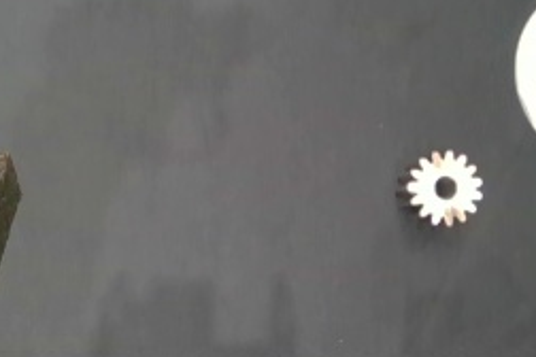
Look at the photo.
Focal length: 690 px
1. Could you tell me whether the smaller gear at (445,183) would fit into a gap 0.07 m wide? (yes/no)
Yes.
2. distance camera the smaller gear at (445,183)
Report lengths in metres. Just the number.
0.467
